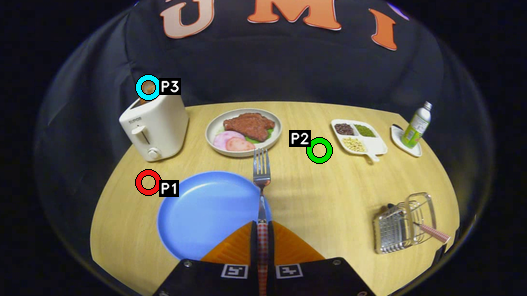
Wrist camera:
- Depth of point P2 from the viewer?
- approx. 368 mm
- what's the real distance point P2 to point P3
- approx. 489 mm
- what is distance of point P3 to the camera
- approx. 308 mm
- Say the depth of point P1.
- approx. 300 mm
